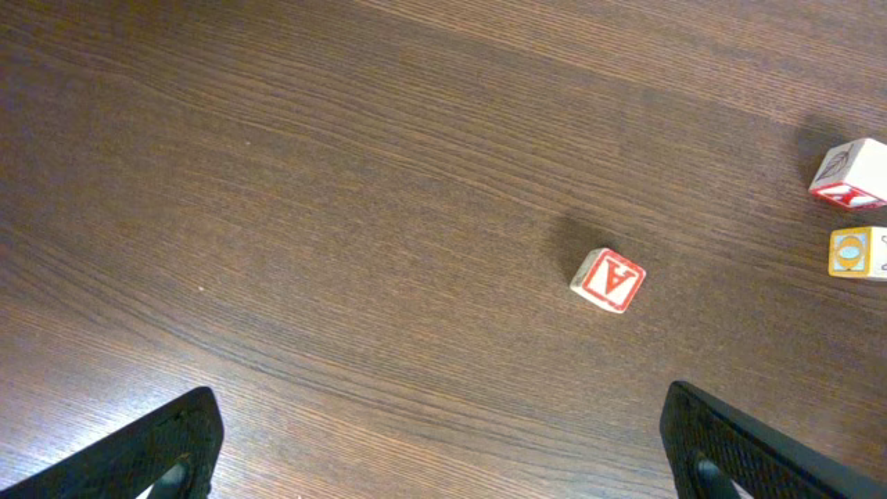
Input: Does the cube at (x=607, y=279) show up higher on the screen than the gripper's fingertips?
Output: Yes.
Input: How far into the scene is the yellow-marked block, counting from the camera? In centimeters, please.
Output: Approximately 27.1 centimetres.
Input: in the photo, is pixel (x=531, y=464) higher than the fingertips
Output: No.
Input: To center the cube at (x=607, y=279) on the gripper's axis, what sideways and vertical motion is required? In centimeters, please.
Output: Right by 9.9 centimetres / down by 6.2 centimetres.
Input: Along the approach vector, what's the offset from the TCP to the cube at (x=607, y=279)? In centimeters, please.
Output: Approximately 16.5 centimetres.
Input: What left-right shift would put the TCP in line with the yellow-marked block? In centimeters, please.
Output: Right by 25.2 centimetres.
